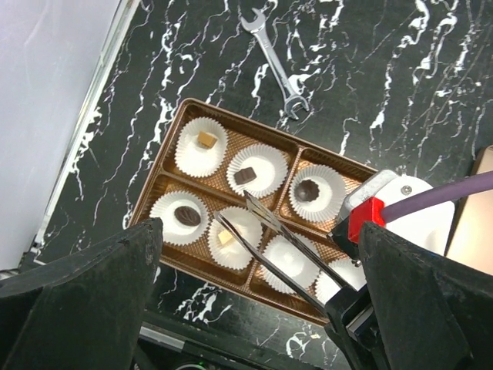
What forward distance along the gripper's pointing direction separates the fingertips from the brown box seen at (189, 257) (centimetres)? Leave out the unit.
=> 12.1
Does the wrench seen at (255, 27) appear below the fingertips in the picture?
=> No
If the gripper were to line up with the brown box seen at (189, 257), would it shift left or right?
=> left
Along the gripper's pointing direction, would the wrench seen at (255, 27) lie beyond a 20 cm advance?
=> Yes
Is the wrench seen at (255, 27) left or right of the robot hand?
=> left
